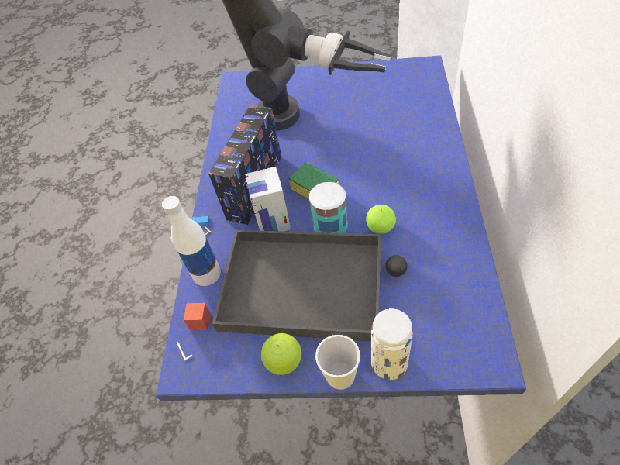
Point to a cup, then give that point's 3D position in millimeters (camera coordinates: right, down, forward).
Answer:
(338, 360), at (50, 229, 859)

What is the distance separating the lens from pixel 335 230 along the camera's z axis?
1003 millimetres

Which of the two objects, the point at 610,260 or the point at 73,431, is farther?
the point at 73,431

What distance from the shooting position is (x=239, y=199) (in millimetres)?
1011

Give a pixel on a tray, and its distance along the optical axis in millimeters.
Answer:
[301, 284], 969 millimeters

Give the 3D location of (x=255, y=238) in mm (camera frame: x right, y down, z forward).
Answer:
(-118, 13, 1037)

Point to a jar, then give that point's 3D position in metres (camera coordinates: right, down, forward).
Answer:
(390, 343), at (0.121, 0.167, 0.721)

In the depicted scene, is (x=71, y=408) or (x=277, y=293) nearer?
(x=277, y=293)

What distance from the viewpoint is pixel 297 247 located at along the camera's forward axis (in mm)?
1025

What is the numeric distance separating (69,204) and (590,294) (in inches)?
93.15

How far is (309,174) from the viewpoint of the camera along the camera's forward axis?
3.609ft

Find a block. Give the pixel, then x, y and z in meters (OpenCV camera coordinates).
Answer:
[197, 316], at (-0.212, 0.158, 0.904)

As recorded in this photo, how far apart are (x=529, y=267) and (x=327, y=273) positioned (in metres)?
0.391

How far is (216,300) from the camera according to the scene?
3.185 feet

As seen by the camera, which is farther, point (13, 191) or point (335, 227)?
point (13, 191)

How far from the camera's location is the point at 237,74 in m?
1.426

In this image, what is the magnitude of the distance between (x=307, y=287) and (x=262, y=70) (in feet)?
1.735

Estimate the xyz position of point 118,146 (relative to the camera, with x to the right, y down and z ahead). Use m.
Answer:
(-1.050, -0.469, 2.636)

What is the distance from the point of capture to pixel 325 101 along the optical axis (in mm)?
1312

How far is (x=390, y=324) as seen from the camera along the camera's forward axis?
0.738 metres

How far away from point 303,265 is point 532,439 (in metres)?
1.107
